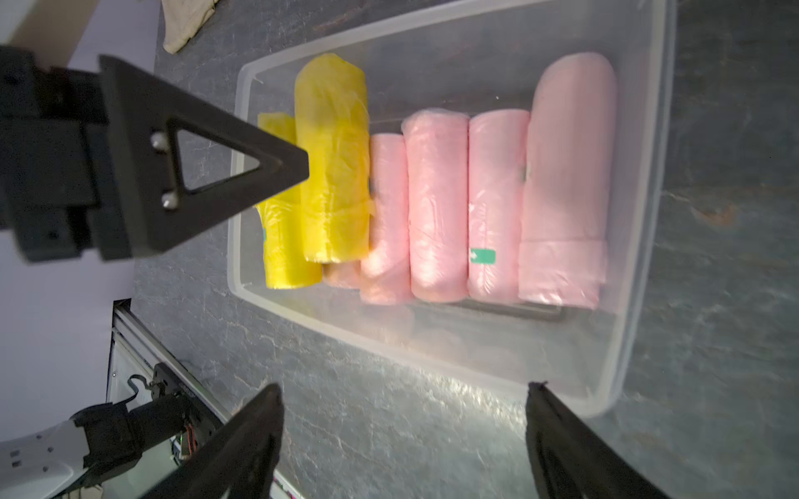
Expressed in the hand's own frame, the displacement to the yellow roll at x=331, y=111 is 0.049 m left, 0.078 m up and 0.146 m forward.
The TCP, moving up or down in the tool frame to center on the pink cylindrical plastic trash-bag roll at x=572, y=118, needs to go 0.076 m up.
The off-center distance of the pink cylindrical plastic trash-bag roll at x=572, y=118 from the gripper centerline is 0.097 m right.
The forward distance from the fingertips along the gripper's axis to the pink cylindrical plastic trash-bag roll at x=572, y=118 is 0.111 m.
